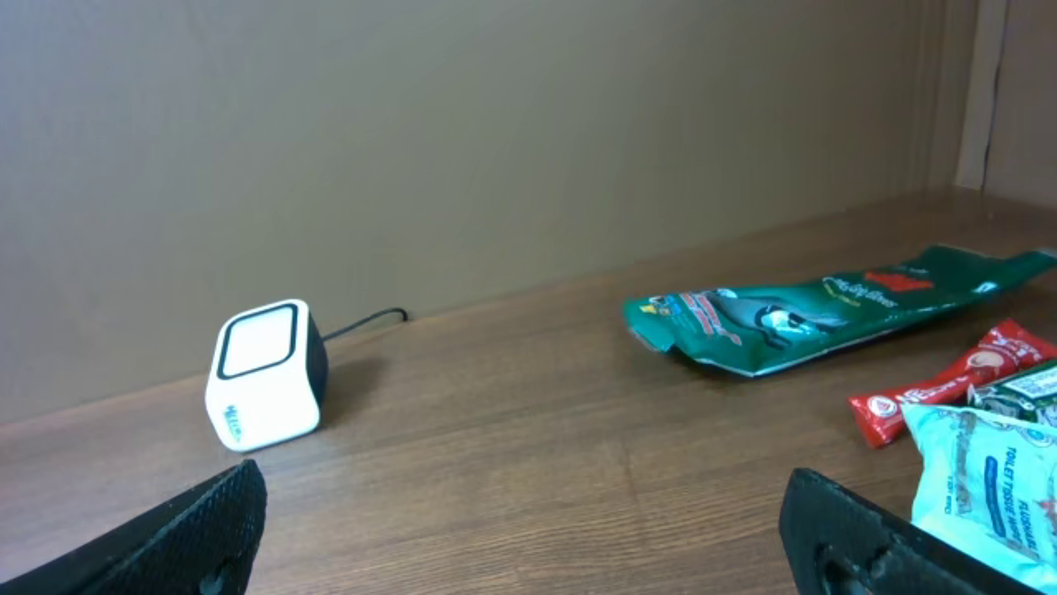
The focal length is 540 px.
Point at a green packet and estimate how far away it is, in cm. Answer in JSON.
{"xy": [753, 329], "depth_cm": 42.2}
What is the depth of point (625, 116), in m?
0.572
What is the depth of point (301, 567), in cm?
34.1
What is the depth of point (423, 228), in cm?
60.4
